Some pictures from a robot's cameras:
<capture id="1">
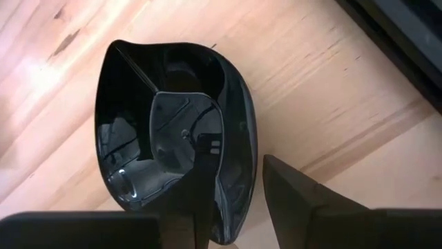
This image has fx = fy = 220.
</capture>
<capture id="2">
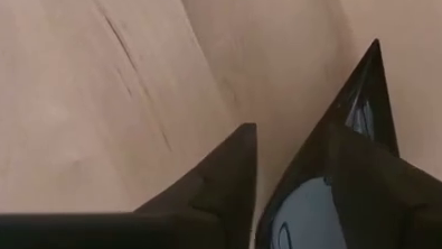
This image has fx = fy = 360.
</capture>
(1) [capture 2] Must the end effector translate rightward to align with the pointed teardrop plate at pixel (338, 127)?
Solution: Yes.
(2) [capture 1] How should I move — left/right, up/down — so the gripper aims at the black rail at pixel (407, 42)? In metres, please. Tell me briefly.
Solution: Go 0.060 m right and 0.056 m up.
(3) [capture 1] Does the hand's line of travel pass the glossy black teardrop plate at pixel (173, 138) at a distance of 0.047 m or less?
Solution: Yes.
